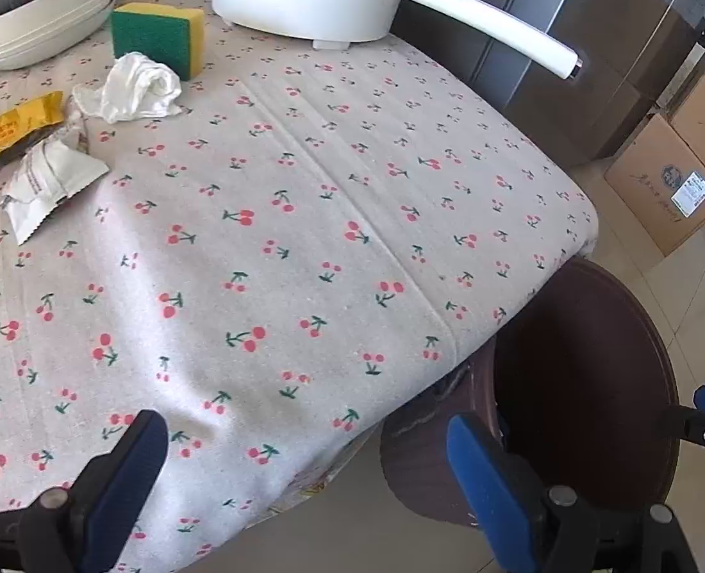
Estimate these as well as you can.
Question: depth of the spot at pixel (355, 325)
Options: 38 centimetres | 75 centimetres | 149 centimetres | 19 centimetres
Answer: 19 centimetres

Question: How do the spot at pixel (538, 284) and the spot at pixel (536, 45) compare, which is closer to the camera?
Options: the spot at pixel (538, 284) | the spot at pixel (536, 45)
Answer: the spot at pixel (538, 284)

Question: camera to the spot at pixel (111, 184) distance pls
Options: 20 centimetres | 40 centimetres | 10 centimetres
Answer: 20 centimetres

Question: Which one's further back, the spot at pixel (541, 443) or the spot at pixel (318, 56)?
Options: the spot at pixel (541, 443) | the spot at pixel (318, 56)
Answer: the spot at pixel (541, 443)

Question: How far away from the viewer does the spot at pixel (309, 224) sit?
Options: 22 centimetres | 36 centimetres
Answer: 22 centimetres

